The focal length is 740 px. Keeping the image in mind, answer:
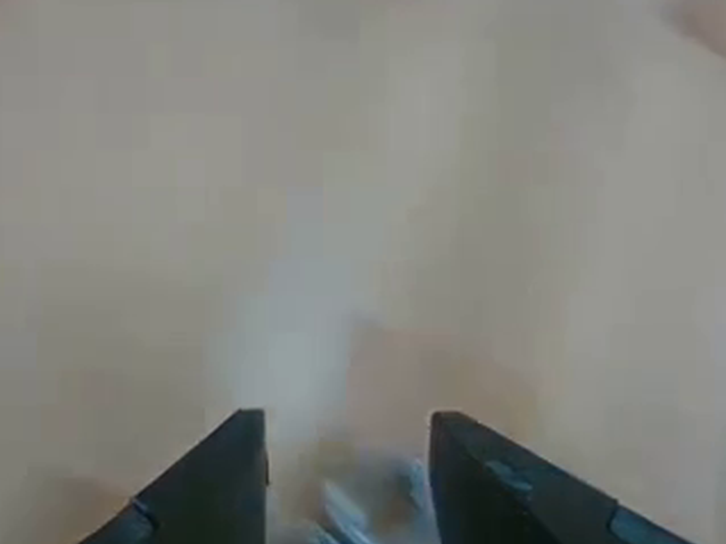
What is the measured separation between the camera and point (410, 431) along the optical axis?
14.4 centimetres

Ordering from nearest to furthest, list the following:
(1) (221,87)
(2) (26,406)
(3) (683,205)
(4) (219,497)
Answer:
(4) (219,497) < (2) (26,406) < (1) (221,87) < (3) (683,205)

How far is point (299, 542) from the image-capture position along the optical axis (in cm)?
13.3

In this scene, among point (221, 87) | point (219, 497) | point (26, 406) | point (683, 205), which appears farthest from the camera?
point (683, 205)

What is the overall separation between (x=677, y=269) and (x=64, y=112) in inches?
5.21

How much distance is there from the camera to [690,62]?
181 mm

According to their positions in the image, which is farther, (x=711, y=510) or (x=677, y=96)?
(x=677, y=96)

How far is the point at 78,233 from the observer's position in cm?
13.7

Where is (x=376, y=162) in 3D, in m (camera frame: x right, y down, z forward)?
(0.002, -0.022, 0.155)

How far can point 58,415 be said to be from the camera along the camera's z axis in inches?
5.05

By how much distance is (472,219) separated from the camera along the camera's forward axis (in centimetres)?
15.8

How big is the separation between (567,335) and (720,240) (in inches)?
1.72

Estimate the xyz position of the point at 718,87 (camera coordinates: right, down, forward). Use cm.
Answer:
(8.1, -4.2, 18.1)

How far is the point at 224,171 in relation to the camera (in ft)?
0.48

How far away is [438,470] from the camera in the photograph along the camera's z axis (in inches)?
4.01

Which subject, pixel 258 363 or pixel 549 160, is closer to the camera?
pixel 258 363

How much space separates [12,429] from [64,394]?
0.01 m

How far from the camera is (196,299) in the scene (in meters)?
0.14

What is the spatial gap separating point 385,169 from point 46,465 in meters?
0.09

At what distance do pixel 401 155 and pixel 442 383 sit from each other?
48 millimetres

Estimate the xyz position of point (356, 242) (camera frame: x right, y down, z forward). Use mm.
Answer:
(-2, -6, 150)

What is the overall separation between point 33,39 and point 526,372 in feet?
0.39

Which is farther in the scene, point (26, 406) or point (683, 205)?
point (683, 205)
